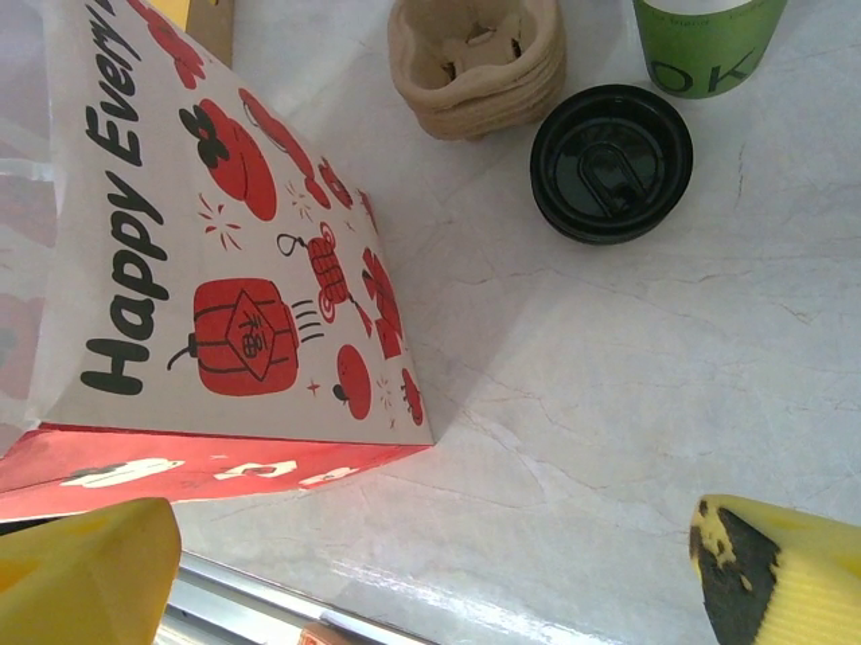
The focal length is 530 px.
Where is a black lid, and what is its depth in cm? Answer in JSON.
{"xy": [611, 167], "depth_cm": 32.2}
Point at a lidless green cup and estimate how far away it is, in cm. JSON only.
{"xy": [704, 46], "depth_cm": 27.3}
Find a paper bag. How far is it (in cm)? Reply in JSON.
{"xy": [222, 356], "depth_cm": 17.7}
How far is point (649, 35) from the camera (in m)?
0.288
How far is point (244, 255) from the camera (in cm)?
20.3
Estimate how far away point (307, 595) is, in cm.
37.2
